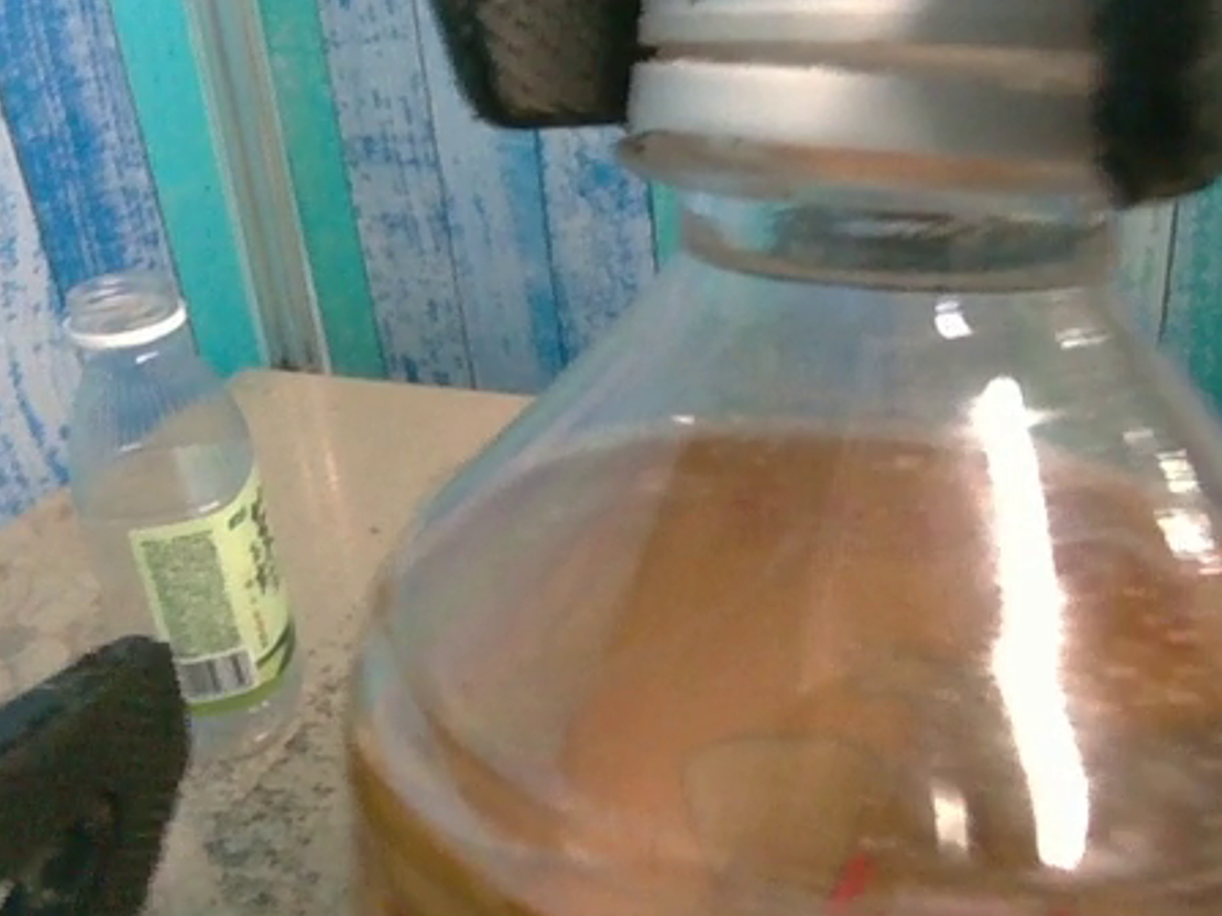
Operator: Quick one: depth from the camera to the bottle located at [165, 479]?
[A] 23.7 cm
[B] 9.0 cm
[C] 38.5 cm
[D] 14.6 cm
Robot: C
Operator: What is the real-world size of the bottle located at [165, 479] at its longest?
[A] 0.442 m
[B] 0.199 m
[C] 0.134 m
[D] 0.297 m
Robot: B
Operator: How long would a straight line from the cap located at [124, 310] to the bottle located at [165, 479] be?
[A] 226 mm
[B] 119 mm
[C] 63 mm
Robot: C
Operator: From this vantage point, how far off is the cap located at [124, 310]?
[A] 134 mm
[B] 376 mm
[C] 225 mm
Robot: B
